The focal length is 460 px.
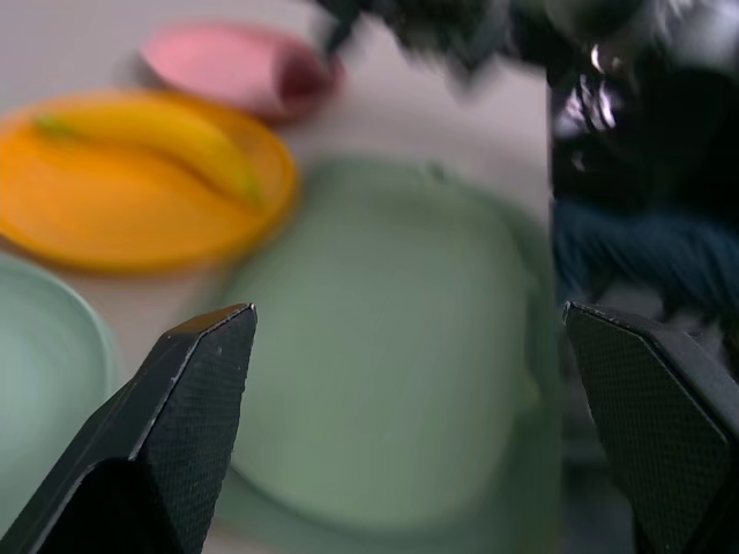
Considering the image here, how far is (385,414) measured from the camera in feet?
0.763

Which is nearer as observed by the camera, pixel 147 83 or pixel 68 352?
pixel 68 352

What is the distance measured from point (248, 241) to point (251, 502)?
0.548 ft

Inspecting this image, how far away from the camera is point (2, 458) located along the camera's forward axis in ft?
0.613

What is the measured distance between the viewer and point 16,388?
8.03 inches

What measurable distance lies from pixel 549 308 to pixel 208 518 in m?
0.282

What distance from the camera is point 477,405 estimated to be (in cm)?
24.7

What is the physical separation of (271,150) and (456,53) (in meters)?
0.167

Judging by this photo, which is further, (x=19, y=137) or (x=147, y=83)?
(x=147, y=83)

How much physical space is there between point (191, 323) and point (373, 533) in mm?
152

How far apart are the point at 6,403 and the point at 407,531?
185 millimetres

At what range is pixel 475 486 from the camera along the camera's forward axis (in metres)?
0.215

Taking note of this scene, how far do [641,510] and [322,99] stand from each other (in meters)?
0.451

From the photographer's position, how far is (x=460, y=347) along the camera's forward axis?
10.77 inches

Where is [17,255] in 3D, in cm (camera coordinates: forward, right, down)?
(25.7, -20.2, -1.5)

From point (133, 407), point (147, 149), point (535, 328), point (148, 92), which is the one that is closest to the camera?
point (133, 407)

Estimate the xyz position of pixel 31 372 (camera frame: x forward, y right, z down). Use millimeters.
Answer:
(211, -159, 43)

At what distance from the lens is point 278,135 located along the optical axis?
410mm

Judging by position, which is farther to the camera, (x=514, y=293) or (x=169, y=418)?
(x=514, y=293)

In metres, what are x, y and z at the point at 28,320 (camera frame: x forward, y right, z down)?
(0.226, -0.172, 0.020)

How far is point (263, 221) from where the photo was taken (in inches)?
12.27

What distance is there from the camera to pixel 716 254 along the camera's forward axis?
87.5cm

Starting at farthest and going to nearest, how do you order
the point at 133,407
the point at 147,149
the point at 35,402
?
the point at 147,149
the point at 35,402
the point at 133,407
